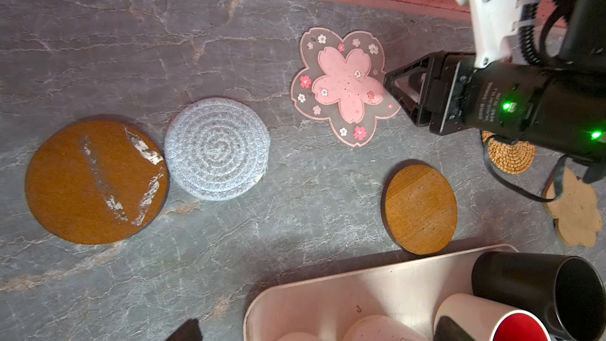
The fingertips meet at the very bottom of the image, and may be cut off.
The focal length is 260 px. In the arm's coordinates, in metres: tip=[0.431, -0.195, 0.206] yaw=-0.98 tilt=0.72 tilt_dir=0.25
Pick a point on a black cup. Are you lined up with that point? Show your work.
Black cup: at (539, 296)
Spot straight below the gripper: (266, 273)
Gap right in the image ≈ 0.272 m
Gap up in the image ≈ -0.021 m
Image right, in the arm's axes = (cos(yaw), sin(yaw)) = (cos(-0.98), sin(-0.98)) = (0.557, -0.830)
Image up, in the arm's axes = (-sin(yaw), cos(yaw)) = (0.830, 0.557)
Move = gap right · image right + gap up · image up = 0.272 · (0.557, -0.830) + (-0.021) · (0.830, 0.557) = (0.134, -0.237) m
Target = tip + move = (0.431, -0.195) + (0.134, -0.237) = (0.565, -0.432) m
Distance to move = √(0.134² + (-0.237)²) = 0.272 m
Lined up (within 0.02 m)? 0.272 ≥ 0.02, so no
